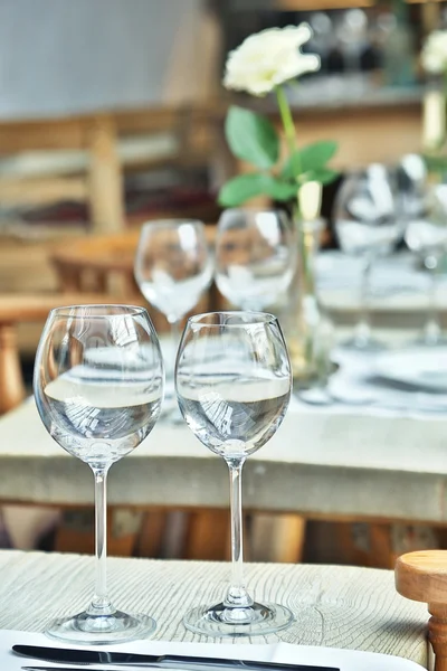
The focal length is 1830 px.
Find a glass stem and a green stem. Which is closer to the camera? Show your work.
Glass stem: at (237, 541), depth ≈ 131.5 cm
Green stem: at (288, 135), depth ≈ 190.3 cm
Depths: 131.5 < 190.3
Closer to the camera: glass stem
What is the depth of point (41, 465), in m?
1.683
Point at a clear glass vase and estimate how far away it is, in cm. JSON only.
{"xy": [306, 312], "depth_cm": 195.9}
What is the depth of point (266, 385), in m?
1.306
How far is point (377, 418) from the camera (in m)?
1.780
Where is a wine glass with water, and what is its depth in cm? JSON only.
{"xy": [101, 423], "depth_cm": 129.5}
